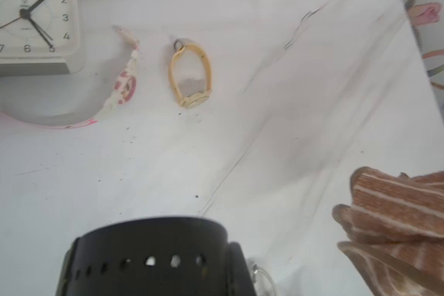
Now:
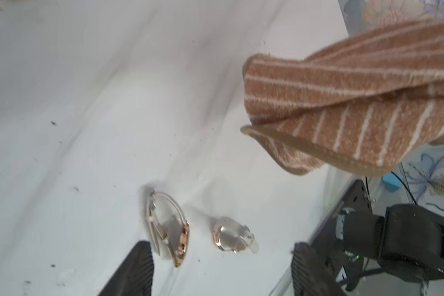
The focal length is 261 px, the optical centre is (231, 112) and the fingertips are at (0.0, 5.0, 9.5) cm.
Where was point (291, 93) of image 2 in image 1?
[412, 216]
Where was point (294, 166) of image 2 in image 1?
out of view
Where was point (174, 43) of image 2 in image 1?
[282, 139]
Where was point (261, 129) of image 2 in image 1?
[369, 250]
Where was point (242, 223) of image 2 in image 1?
out of view
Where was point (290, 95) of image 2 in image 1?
[410, 218]
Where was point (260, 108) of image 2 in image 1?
[369, 223]
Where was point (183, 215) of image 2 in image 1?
[276, 294]
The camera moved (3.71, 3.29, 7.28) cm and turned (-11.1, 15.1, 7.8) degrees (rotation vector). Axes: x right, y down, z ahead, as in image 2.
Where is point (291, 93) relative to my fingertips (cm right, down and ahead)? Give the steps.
In image 1: (412, 216)
Lens distortion: small, but non-square pixels can throw off triangulation
Depth by eye ≈ 15.8 cm
Right of the camera ≈ 3.6 cm
Down from the camera ≈ -1.0 cm
From the fingertips = (right, down, depth) − fingertips = (3.6, -1.0, 15.8) − (0.0, 5.0, 9.5) = (3.6, -6.0, 6.3) cm
Between the fingers? no
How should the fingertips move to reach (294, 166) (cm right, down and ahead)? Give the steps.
In image 1: out of view, so can't triangulate
Depth by eye ≈ 18.3 cm
Right of the camera ≈ 4.4 cm
Down from the camera ≈ 3.6 cm
From the fingertips = (right, down, depth) − fingertips = (4.4, 3.6, 18.3) − (0.0, 5.0, 9.5) = (4.4, -1.4, 8.8) cm
Between the fingers? no
